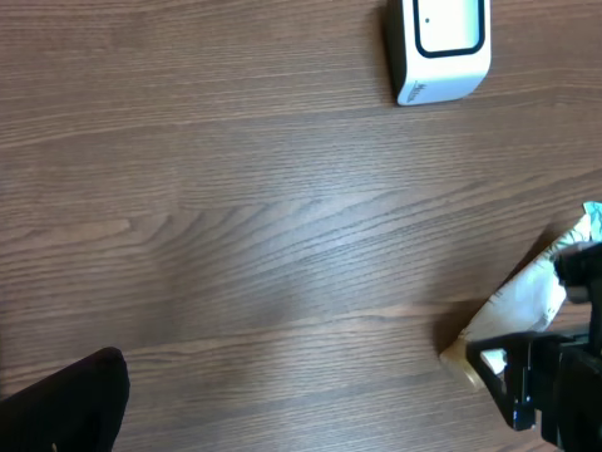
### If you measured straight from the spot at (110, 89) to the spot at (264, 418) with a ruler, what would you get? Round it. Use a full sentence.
The 3D distance between the spot at (110, 89) and the spot at (264, 418) comes to 35 centimetres.

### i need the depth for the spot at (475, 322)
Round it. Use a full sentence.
In this image, the depth of the spot at (475, 322) is roughly 41 centimetres.

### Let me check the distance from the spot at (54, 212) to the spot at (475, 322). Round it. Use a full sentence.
The straight-line distance between the spot at (54, 212) and the spot at (475, 322) is 43 centimetres.

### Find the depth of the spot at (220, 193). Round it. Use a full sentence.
The camera is separated from the spot at (220, 193) by 41 centimetres.

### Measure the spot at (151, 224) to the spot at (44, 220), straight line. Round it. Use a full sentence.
The spot at (151, 224) and the spot at (44, 220) sit about 10 centimetres from each other.

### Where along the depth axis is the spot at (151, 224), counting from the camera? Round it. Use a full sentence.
The spot at (151, 224) lies at roughly 41 centimetres from the camera.

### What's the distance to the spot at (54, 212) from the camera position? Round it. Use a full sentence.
The spot at (54, 212) lies at roughly 40 centimetres from the camera.

